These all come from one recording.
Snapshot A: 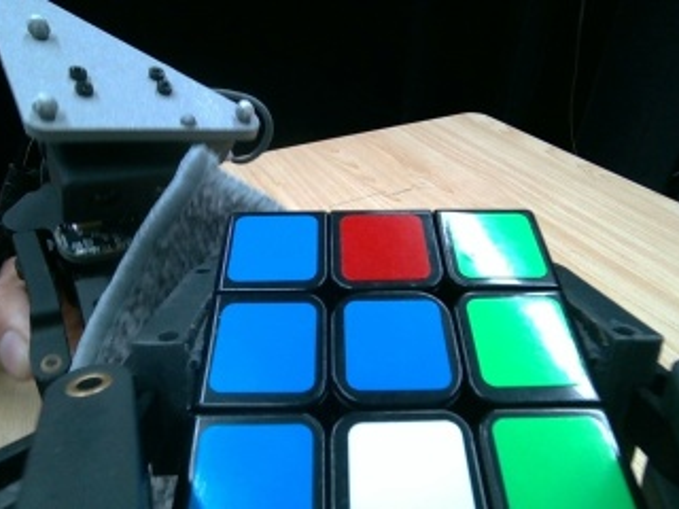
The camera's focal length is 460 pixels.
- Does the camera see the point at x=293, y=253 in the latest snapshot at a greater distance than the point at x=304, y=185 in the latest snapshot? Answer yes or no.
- No.
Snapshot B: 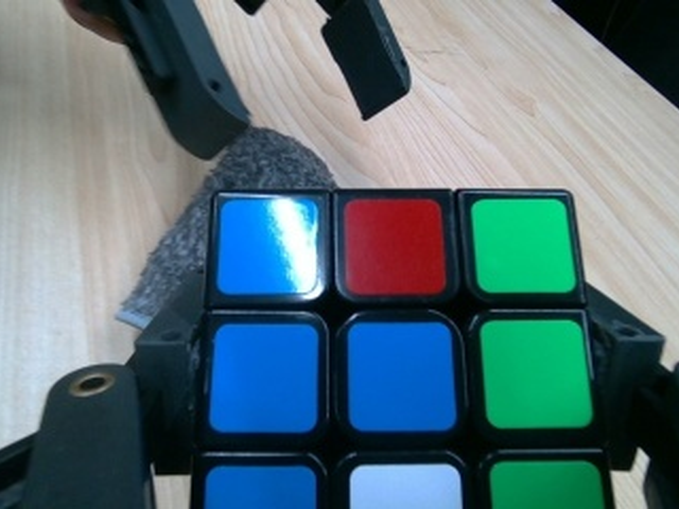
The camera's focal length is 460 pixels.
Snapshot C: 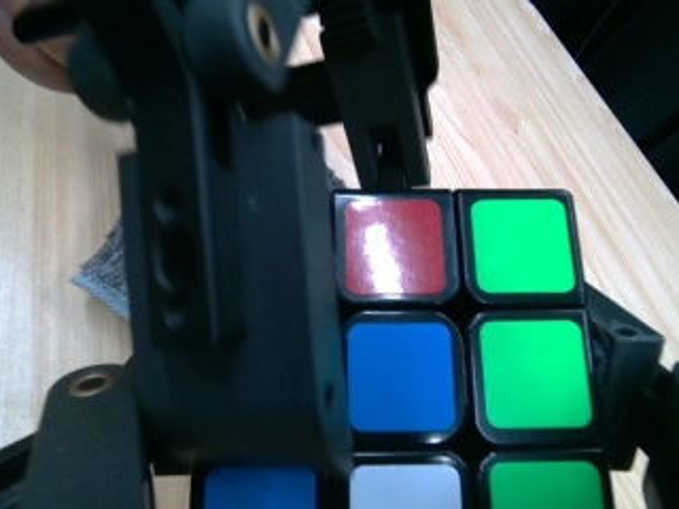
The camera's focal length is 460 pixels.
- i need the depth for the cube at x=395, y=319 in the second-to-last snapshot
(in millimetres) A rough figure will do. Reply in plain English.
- From where the picture was taken, the cube at x=395, y=319 in the second-to-last snapshot is about 75 millimetres away.
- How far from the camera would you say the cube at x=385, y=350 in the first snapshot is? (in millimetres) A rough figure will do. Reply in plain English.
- Looking through the camera, the cube at x=385, y=350 in the first snapshot is about 74 millimetres away.
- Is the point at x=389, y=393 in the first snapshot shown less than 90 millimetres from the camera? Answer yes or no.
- Yes.
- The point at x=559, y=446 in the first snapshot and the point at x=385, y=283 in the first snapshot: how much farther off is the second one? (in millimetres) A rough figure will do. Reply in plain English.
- From the camera, the point at x=385, y=283 in the first snapshot is more distant than the point at x=559, y=446 in the first snapshot by 20 millimetres.
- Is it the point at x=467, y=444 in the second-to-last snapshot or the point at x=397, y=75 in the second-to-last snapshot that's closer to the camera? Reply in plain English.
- Weighing the point at x=467, y=444 in the second-to-last snapshot against the point at x=397, y=75 in the second-to-last snapshot for camera distance, the nearer is the point at x=467, y=444 in the second-to-last snapshot.
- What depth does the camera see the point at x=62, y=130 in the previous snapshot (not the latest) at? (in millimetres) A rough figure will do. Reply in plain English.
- The point at x=62, y=130 in the previous snapshot (not the latest) is at a depth of 253 millimetres.
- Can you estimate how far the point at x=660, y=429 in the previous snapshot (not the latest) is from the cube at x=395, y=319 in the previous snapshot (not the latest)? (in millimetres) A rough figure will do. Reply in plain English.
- The cube at x=395, y=319 in the previous snapshot (not the latest) and the point at x=660, y=429 in the previous snapshot (not the latest) are 41 millimetres apart.
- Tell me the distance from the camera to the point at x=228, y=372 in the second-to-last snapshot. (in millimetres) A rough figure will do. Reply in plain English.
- The distance from the camera to the point at x=228, y=372 in the second-to-last snapshot is 72 millimetres.
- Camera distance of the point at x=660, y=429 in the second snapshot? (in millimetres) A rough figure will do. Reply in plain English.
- The distance from the camera to the point at x=660, y=429 in the second snapshot is 67 millimetres.
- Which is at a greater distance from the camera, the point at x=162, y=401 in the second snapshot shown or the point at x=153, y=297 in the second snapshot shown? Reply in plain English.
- From the camera's viewpoint, the farther of the point at x=162, y=401 in the second snapshot shown and the point at x=153, y=297 in the second snapshot shown is the point at x=153, y=297 in the second snapshot shown.
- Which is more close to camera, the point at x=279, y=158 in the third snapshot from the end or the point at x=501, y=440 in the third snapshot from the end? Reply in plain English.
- From the camera's viewpoint, the closer of the point at x=279, y=158 in the third snapshot from the end and the point at x=501, y=440 in the third snapshot from the end is the point at x=501, y=440 in the third snapshot from the end.
